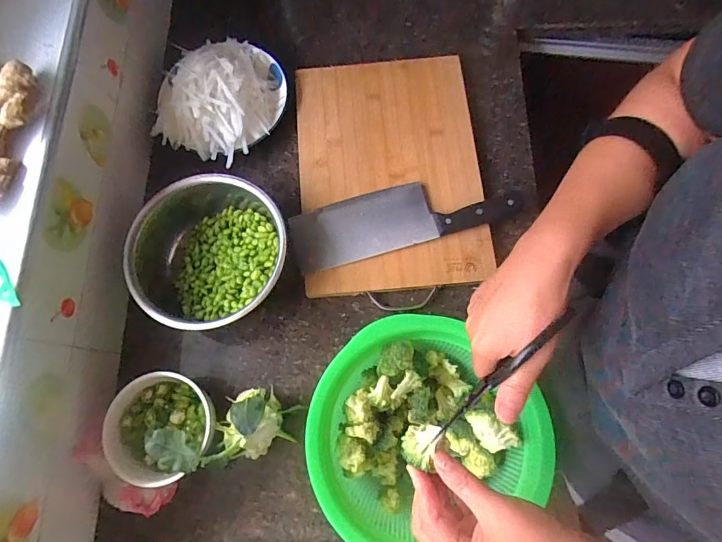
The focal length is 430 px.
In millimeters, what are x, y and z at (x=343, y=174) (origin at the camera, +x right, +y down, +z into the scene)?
(-23, -130, 571)

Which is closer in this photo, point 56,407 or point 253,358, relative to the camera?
point 56,407

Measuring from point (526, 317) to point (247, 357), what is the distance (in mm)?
340

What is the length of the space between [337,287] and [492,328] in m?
0.238

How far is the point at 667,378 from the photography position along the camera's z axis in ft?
0.864

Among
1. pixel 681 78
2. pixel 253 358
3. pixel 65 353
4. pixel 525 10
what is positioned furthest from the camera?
pixel 525 10

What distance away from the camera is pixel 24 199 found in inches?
16.20

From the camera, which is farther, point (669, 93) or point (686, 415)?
point (669, 93)

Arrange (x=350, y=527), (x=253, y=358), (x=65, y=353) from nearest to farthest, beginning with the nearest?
(x=350, y=527) < (x=65, y=353) < (x=253, y=358)

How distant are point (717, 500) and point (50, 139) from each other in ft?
1.990

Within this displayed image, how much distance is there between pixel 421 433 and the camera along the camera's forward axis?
1.134 ft

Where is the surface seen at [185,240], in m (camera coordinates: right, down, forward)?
(-0.231, -0.040, 0.559)

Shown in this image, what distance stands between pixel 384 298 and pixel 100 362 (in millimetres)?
342

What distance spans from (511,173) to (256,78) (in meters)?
0.374

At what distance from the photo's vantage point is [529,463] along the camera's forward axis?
0.410 meters

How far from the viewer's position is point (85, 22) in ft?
1.559

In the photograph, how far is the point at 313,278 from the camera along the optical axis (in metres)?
0.532

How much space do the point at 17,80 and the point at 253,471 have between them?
47.2 cm

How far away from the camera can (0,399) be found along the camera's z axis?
0.365 metres

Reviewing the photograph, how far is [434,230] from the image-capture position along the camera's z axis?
21.08 inches

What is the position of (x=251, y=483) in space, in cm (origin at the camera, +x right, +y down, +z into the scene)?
(-12.6, 24.4, 48.8)

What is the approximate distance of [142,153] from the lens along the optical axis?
581 millimetres

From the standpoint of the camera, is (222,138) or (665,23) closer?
(222,138)
